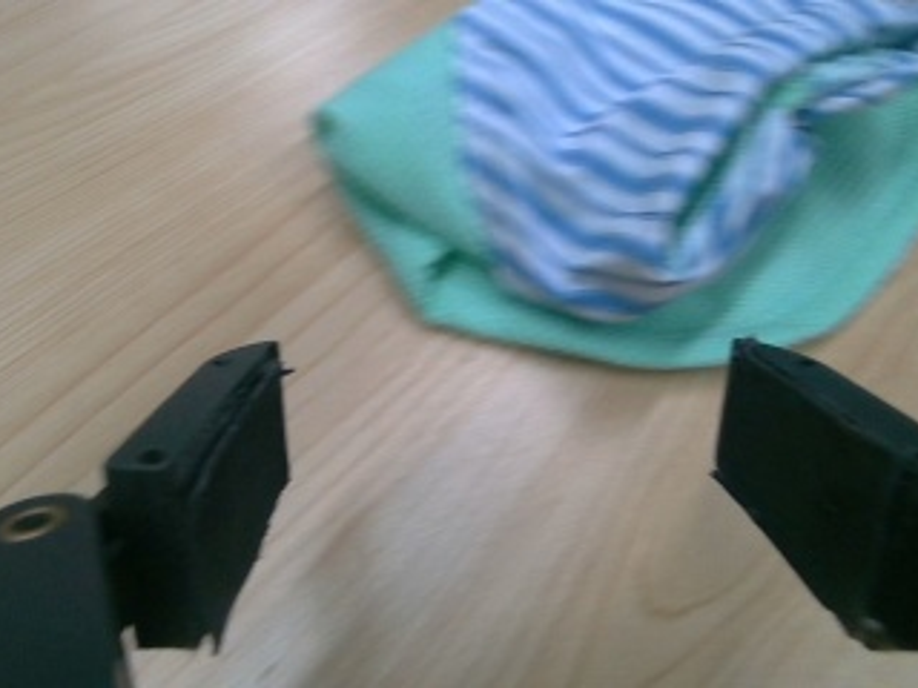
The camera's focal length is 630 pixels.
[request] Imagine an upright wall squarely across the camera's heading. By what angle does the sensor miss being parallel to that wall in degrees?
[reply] 62°
